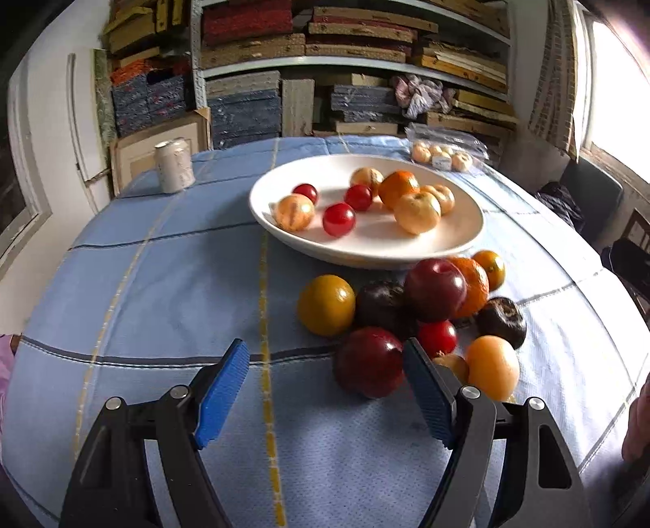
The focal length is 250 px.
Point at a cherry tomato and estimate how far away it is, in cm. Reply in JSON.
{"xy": [339, 219], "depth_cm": 21.4}
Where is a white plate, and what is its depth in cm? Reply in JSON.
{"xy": [378, 244], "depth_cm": 22.5}
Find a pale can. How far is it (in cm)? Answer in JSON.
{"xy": [172, 156], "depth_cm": 31.1}
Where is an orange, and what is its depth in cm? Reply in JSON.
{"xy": [398, 184], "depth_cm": 24.4}
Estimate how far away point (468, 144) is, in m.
0.413
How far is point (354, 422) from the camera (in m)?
0.122
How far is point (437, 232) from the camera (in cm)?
24.4
